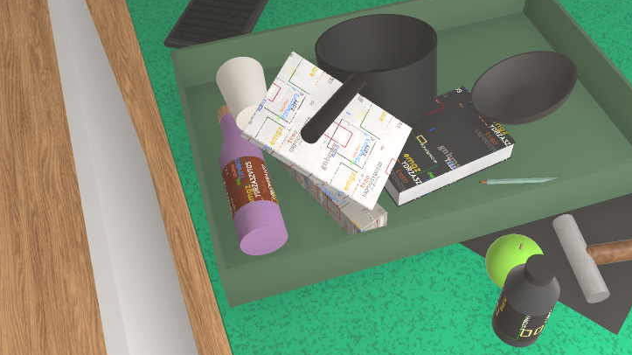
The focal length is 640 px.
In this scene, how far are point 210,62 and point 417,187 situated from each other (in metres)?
0.381

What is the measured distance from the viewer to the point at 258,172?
82.6cm

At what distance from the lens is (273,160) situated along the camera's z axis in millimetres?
911

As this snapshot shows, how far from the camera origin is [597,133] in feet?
3.000

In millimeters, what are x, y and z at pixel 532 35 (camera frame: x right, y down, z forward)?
(360, -236, 1053)

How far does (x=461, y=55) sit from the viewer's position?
40.56 inches

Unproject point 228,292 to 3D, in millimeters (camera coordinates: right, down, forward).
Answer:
(-101, 132, 747)

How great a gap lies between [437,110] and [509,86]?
0.117 meters

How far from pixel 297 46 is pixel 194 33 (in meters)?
0.188

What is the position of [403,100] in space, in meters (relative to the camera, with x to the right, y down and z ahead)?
(0.117, -0.103, 0.854)

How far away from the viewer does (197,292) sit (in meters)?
1.639

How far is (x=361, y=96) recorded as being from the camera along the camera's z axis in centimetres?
81.3

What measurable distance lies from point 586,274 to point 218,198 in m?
0.474

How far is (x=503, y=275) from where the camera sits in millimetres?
734

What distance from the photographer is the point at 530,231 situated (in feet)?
2.694

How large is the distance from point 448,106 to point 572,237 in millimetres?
253

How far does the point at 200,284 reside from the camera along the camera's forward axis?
1.653 m
